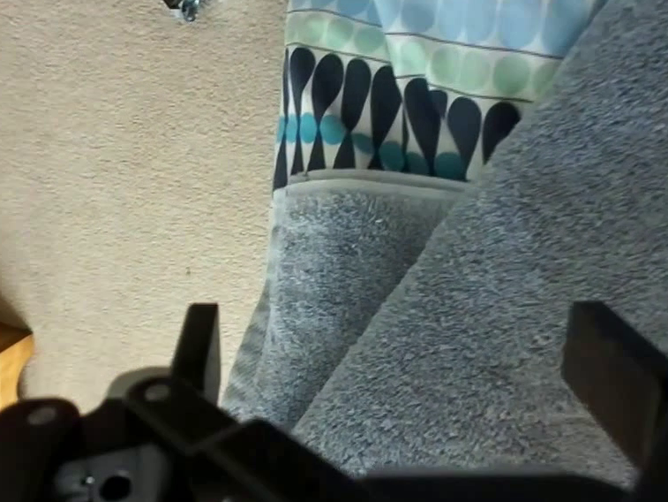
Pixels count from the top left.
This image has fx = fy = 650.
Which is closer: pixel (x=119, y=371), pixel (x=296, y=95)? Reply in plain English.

Going with pixel (x=296, y=95).

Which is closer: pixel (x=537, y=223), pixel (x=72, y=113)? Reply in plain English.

Going with pixel (x=537, y=223).

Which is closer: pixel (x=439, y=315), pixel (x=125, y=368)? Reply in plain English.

Going with pixel (x=439, y=315).

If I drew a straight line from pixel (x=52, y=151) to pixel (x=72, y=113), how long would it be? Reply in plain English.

About 8.7 centimeters.

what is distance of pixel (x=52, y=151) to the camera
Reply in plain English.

Estimated at 109.7 centimeters.

